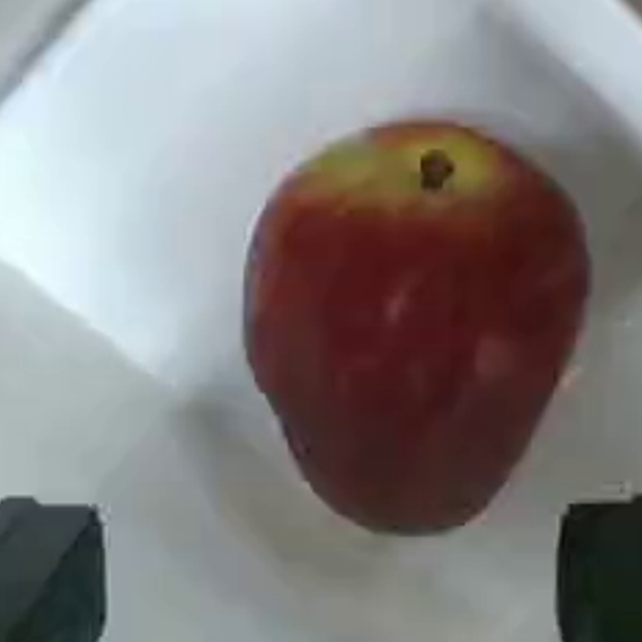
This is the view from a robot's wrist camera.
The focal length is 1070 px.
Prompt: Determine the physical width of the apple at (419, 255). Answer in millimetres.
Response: 66 mm

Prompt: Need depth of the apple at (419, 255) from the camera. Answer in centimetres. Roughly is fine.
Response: 20 cm

